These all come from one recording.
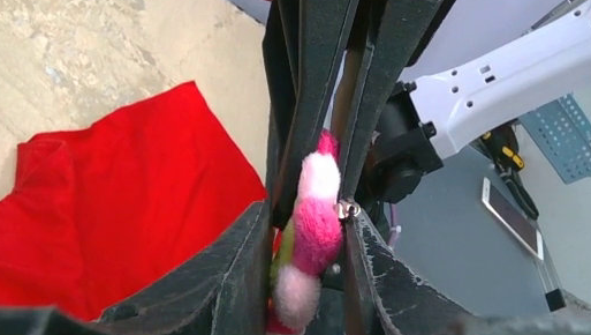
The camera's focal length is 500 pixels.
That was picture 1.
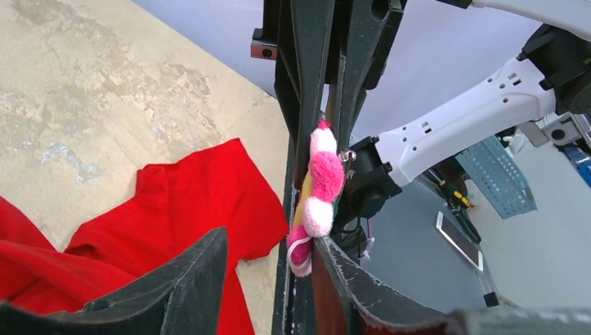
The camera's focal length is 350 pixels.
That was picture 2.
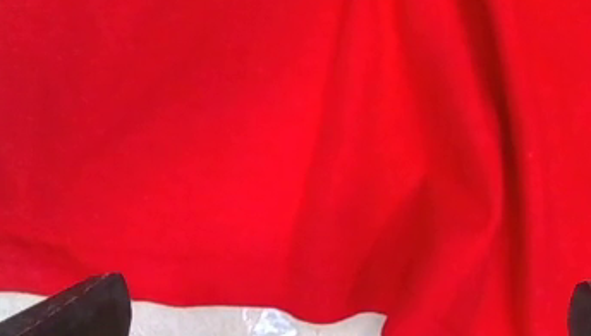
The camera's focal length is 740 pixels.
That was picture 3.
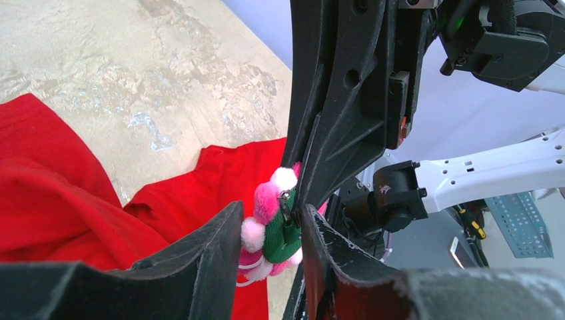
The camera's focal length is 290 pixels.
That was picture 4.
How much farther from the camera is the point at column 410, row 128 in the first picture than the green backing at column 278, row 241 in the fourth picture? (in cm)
27.3cm

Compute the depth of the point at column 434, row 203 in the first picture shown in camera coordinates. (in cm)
68.4cm

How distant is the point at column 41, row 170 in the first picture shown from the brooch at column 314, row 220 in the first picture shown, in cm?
25.0cm

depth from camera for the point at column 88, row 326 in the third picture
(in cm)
13.3cm

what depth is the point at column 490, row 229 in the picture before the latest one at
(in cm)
28.5cm

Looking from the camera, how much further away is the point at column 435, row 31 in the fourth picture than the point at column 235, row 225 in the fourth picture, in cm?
7.7cm

